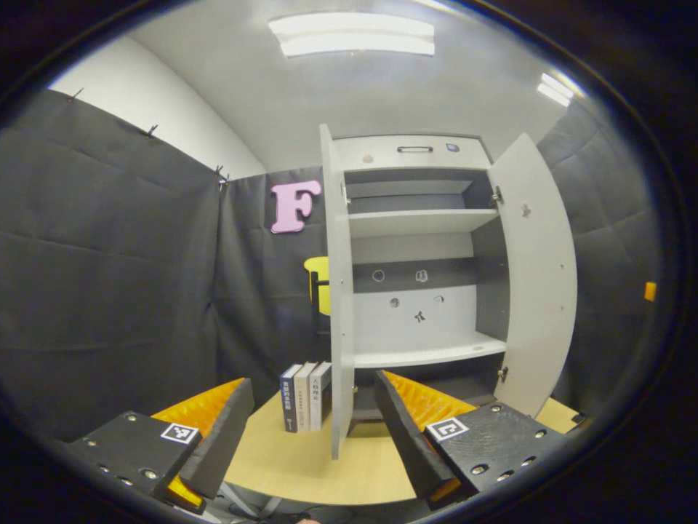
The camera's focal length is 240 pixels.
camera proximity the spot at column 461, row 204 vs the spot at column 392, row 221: The spot at column 392, row 221
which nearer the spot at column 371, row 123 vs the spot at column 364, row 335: The spot at column 364, row 335
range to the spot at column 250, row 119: 107.8 cm
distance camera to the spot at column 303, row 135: 131.6 cm
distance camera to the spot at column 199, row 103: 75.1 cm
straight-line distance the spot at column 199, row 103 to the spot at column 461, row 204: 130.7 cm
